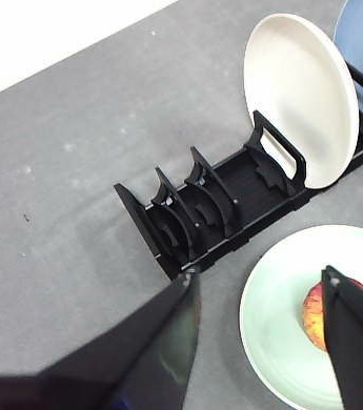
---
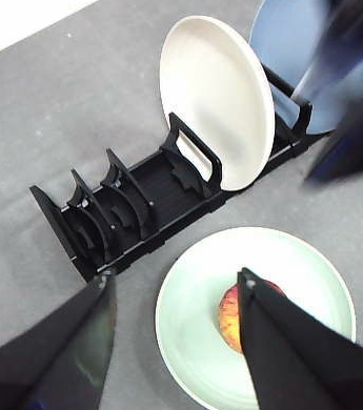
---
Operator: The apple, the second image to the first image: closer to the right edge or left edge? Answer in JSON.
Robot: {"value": "right edge"}
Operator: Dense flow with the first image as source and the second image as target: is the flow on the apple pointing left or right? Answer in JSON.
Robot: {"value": "left"}
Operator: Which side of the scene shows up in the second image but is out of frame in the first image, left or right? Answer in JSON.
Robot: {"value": "right"}
